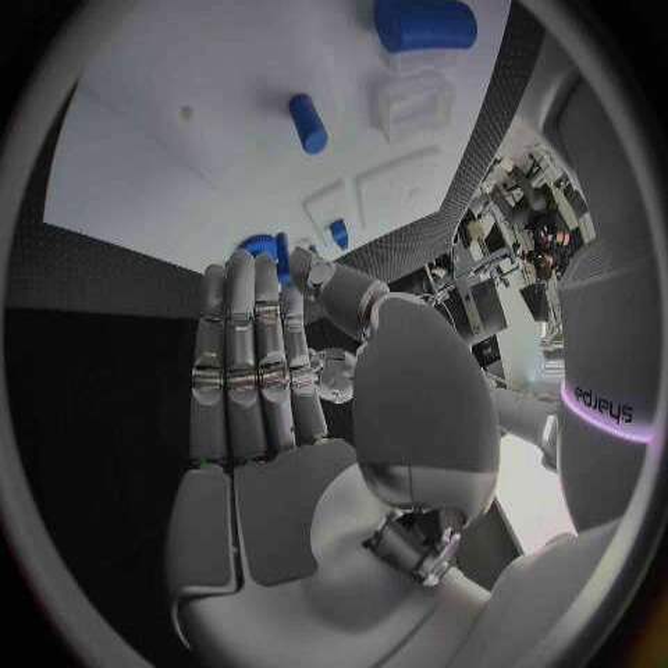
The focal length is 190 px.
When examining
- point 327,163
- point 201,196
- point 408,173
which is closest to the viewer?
point 201,196

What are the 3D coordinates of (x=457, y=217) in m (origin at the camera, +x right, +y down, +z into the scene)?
(0.317, -0.229, 0.366)

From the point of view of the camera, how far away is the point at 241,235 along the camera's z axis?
7.85 inches

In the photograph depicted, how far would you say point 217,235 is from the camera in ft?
0.593

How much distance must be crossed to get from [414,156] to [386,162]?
0.036m

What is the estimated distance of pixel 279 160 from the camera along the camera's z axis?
135 millimetres

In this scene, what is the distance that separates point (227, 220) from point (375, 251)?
31.2 cm

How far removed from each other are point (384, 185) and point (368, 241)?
0.136 meters

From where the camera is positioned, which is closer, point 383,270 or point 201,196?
point 201,196

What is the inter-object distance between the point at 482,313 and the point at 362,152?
1379 mm

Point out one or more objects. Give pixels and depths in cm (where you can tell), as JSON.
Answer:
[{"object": "board", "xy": [166, 155]}, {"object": "single peg", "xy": [306, 124], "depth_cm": 8.6}]

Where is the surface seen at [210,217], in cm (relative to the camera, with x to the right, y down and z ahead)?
(-12.1, -9.4, 15.4)

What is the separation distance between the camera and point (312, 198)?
0.193 meters

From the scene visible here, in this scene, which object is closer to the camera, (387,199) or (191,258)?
(191,258)

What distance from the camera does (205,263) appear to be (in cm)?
21.0

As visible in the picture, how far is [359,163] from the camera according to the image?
167 millimetres

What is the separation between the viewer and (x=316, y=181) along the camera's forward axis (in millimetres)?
173

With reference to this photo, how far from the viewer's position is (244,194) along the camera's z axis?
0.150 meters
